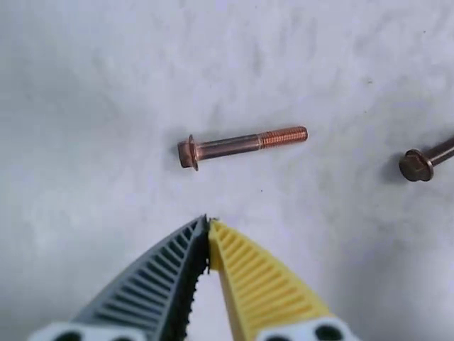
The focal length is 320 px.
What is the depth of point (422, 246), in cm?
20.5
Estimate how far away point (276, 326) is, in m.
0.08
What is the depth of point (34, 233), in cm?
19.9
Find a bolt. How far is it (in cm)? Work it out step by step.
Pixel: (241, 143)
Edges: (178, 154), (286, 144)
Apparent size = sqrt((286 - 178)**2 + (154 - 144)**2) = 108 px
Physical size ~ 6.2 cm
Distance = focal length * physical size / apparent size = 320 * 6.2 / 108 = 18.4 cm
